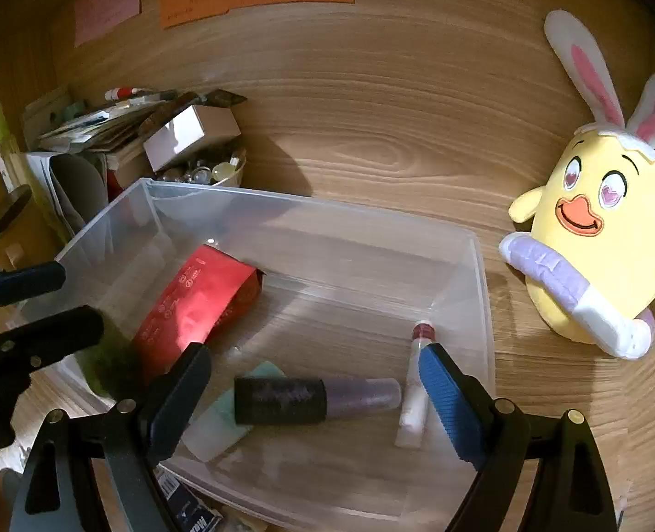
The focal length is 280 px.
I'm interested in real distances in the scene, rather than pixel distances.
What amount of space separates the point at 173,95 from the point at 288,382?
31.4 cm

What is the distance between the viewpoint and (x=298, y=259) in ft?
0.673

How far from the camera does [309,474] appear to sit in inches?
4.86

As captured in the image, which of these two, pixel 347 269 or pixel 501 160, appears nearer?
pixel 347 269

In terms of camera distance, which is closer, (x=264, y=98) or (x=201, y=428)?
(x=201, y=428)

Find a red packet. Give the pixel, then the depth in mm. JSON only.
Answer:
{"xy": [198, 307], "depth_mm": 171}

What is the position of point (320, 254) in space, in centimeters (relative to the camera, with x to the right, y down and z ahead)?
(-0.5, -0.8, 19.6)

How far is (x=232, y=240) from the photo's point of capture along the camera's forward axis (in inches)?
8.28

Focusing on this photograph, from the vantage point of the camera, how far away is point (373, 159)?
26.6cm

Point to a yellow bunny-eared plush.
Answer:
(594, 252)

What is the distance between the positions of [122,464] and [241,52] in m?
0.307

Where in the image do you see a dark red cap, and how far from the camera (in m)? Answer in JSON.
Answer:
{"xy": [424, 332], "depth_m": 0.174}

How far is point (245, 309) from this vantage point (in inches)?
7.59

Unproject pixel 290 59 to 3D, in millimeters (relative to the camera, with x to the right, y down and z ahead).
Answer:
(-32, -191, 210)

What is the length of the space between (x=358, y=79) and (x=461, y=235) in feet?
0.549

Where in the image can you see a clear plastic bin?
[483,288]

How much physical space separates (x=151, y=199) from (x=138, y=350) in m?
0.126

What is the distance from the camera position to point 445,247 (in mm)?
165

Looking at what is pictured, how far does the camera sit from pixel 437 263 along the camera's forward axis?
0.175 metres

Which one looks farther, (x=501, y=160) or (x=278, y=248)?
(x=501, y=160)

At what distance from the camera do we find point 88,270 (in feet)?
0.494
